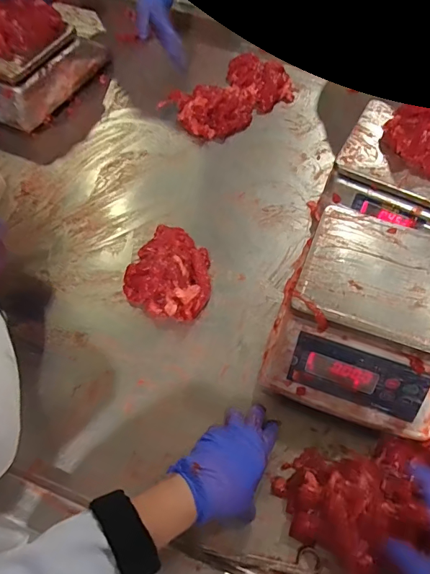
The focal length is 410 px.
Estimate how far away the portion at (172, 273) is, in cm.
64.8
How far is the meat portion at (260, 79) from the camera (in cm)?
90.3
